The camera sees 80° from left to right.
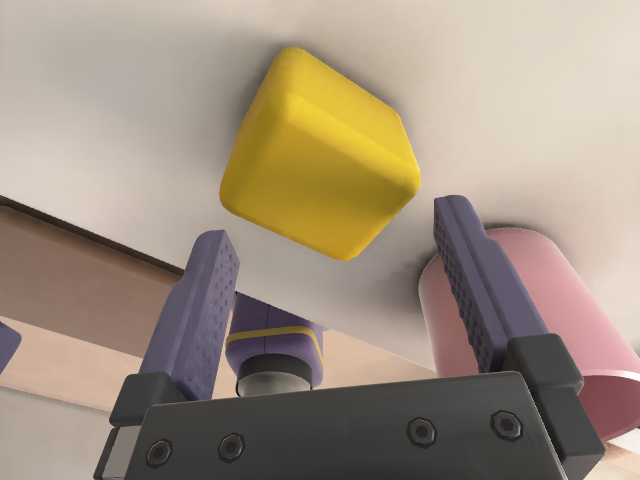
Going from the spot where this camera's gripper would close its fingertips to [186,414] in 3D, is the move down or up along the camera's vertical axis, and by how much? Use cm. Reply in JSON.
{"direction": "down", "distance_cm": 3.5}

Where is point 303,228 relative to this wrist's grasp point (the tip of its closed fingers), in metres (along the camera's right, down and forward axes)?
(-0.009, -0.001, 0.006)

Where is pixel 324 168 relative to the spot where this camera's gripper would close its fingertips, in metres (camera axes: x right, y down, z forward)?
(-0.002, -0.020, -0.010)

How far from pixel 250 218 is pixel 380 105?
0.230 ft

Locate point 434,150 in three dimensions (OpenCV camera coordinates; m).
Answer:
(0.055, -0.043, 0.183)

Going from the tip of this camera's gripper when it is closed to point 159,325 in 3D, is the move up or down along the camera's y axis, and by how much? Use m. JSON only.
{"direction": "down", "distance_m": 0.025}

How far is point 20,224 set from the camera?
1.173m

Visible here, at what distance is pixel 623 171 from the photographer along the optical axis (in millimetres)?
191

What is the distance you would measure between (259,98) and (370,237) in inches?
2.50

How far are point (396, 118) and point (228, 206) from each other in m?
0.076

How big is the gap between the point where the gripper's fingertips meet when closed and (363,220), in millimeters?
13

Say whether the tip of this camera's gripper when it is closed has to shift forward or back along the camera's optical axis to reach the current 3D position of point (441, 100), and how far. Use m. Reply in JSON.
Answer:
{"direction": "forward", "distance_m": 0.036}

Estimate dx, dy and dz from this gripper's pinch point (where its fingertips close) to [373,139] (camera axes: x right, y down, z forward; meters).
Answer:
(0.014, -0.029, -0.008)

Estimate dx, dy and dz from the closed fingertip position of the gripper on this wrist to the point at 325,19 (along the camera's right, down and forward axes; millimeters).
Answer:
(-1, -82, 15)

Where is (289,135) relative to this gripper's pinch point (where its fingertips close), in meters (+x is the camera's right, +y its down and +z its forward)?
(-0.013, -0.028, -0.018)

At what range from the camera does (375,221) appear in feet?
0.442

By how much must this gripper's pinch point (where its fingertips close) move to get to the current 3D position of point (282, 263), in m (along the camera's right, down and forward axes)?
(-0.027, 0.017, 0.103)

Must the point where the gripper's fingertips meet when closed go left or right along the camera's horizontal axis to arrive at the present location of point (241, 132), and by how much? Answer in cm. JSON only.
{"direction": "left", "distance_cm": 3.3}

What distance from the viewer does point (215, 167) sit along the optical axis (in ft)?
0.618

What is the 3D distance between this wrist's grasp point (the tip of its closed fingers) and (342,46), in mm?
78
